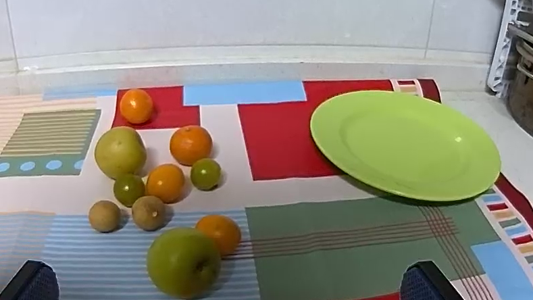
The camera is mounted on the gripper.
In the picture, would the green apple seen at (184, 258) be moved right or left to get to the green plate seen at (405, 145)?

Right.

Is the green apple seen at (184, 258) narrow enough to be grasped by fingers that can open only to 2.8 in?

Yes.

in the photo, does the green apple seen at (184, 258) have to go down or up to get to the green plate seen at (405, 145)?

Up.

